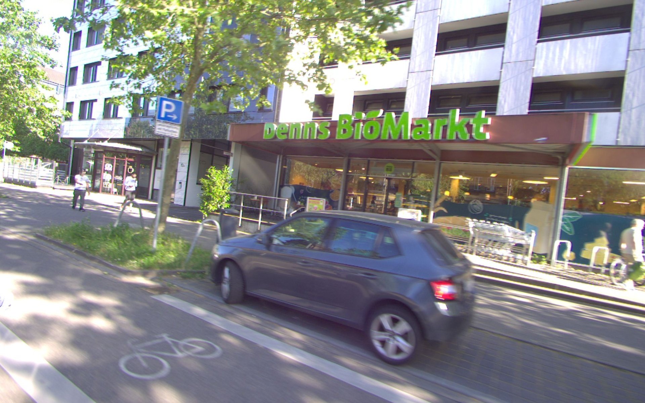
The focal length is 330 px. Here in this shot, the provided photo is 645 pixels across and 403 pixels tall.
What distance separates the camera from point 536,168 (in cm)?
1157

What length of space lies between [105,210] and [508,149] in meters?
16.4

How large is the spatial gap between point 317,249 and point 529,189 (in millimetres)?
17574

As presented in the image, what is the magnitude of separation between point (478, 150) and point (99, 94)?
28.7 metres

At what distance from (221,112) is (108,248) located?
338 cm

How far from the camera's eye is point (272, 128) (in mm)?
12621

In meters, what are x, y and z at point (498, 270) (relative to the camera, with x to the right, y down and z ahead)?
(4.67, 1.55, 8.86)

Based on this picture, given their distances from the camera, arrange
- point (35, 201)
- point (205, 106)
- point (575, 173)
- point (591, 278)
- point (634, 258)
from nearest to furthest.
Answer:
point (205, 106) → point (634, 258) → point (591, 278) → point (575, 173) → point (35, 201)

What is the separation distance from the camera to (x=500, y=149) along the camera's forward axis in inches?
375

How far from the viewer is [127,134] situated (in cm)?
2416

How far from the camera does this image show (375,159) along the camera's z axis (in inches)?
561

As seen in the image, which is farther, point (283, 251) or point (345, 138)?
point (345, 138)

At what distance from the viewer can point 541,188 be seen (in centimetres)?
1670

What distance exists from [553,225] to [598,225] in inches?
50.8

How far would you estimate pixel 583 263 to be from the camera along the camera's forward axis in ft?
34.3

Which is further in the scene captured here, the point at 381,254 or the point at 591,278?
the point at 591,278

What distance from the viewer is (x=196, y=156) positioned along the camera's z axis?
2248cm

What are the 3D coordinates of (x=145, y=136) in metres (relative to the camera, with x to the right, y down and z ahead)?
(-12.29, -4.93, 22.89)

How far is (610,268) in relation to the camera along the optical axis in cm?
868

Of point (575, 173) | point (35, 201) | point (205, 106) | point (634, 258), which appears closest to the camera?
point (205, 106)

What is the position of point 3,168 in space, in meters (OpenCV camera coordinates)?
(-29.84, -3.80, 30.83)

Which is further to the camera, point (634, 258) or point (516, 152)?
point (516, 152)

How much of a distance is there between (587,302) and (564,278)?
1.57m
